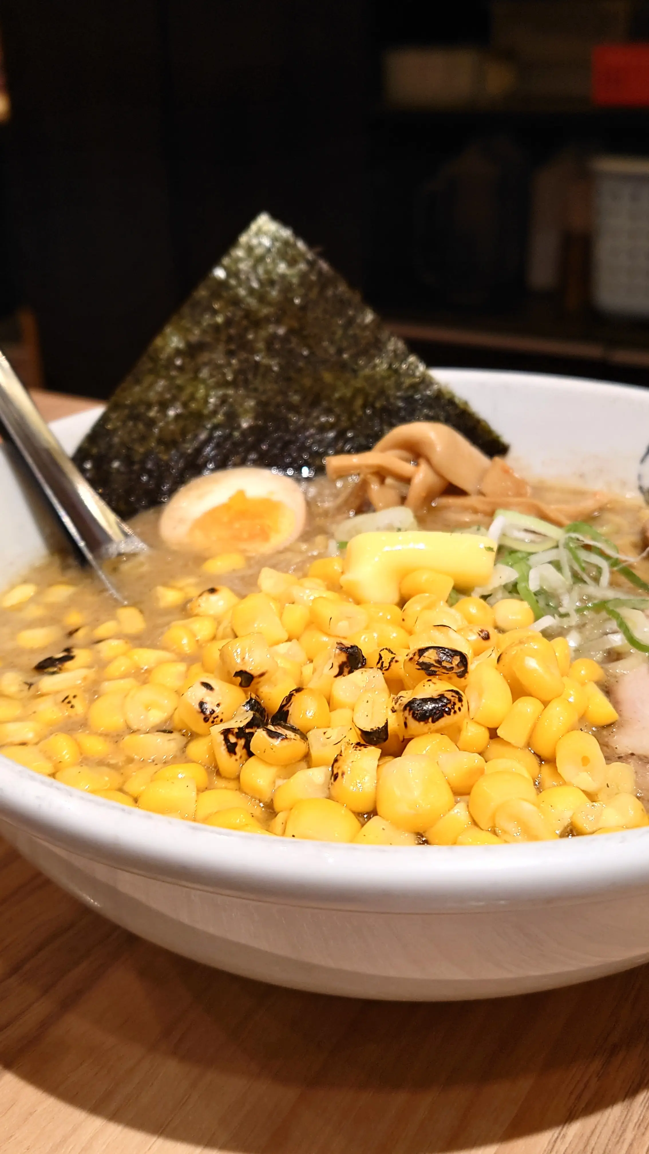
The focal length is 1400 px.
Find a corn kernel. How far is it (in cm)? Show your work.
Pixel: (321, 820)
Edges: (288, 818), (359, 824)
Apparent span = √((359 - 288)² + (824 - 818)²) = 71 px
Physical span ≈ 1.3 cm
Distance from the camera = focal length · physical span / apparent span = 1400 · 1.3 / 71 = 25.6 cm
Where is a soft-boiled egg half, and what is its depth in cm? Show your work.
Pixel: (235, 513)
Edges: (159, 522), (305, 505)
Apparent span = √((305 - 159)² + (522 - 505)²) = 147 px
Physical span ≈ 3.9 cm
Distance from the camera = focal length · physical span / apparent span = 1400 · 3.9 / 147 = 37.1 cm
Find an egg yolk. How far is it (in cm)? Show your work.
Pixel: (241, 524)
Edges: (187, 534), (295, 515)
Apparent span = √((295 - 187)² + (534 - 515)²) = 110 px
Physical span ≈ 2.9 cm
Distance from the camera = focal length · physical span / apparent span = 1400 · 2.9 / 110 = 36.9 cm
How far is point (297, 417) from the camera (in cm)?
39.4
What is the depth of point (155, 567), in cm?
35.5
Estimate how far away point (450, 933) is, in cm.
21.4
